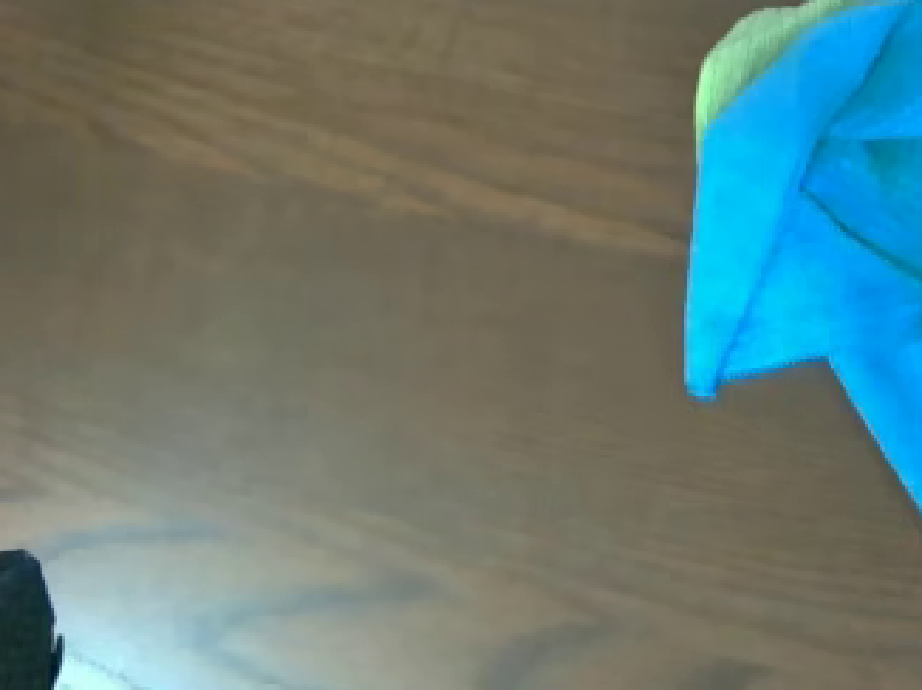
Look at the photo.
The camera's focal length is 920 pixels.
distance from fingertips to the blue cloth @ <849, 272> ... 38 cm
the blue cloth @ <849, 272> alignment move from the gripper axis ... right: 17 cm; down: 10 cm
